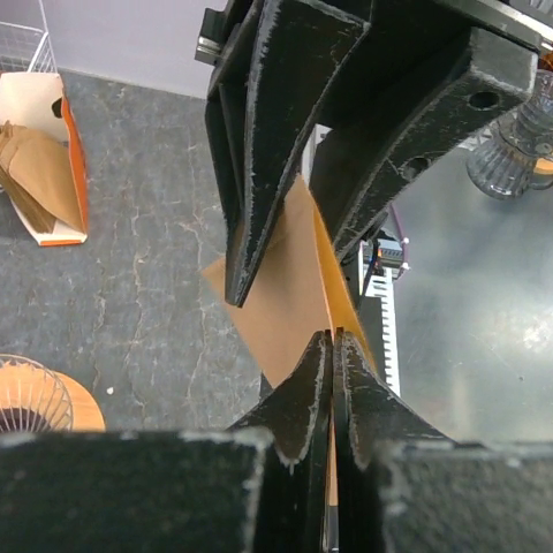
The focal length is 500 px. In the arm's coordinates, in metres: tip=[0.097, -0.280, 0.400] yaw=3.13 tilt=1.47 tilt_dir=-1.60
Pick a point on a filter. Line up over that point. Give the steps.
Filter: at (287, 288)
Where the gripper would land: (244, 524)
Error right in the image: about -0.013 m, ignoring height (the point only appears right of the landing spot because of the viewpoint)
Error up in the image: about 0.024 m
Image right, in the arm's axes = (cos(yaw), sin(yaw)) = (cos(3.13), sin(3.13)) = (-1.000, 0.012)
Image up, in the arm's axes = (-sin(yaw), cos(yaw)) = (-0.012, -1.000)
Move = error right * image right + error up * image up = -0.013 * (-1.000, 0.012) + 0.024 * (-0.012, -1.000) = (0.013, -0.024) m
Target = tip + move = (0.097, -0.280) + (0.013, -0.024) = (0.110, -0.304) m
Distance to move = sqrt(0.013^2 + (-0.024)^2) = 0.027 m
Already lined up (within 0.02 m)? 0.027 >= 0.02, so no
